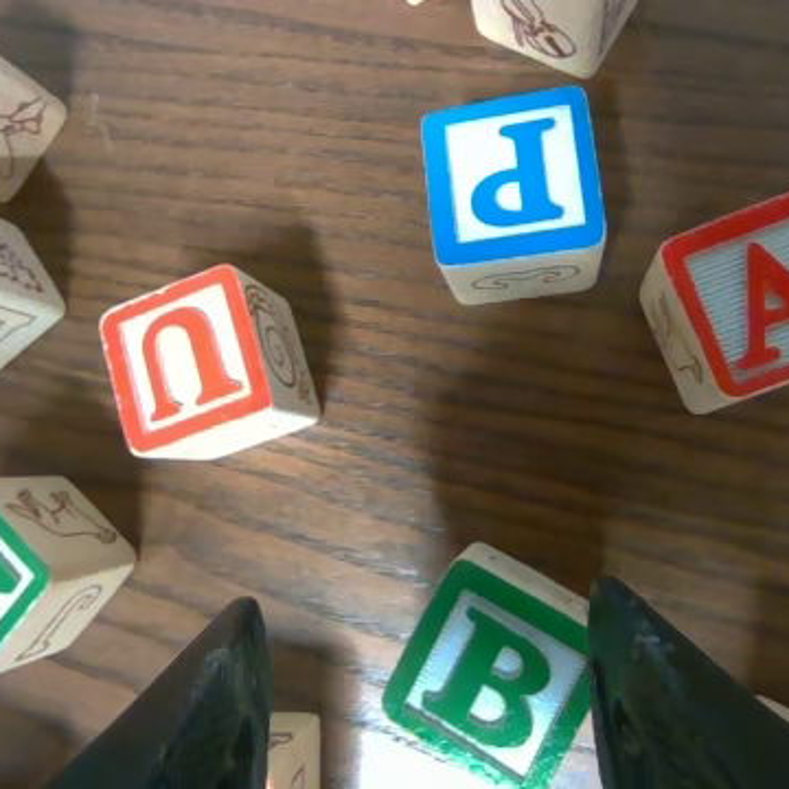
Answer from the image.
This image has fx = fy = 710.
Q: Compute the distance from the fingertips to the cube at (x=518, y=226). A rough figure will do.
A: 3 inches from the fingertips.
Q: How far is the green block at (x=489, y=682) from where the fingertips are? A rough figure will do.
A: Close to 1 inch.
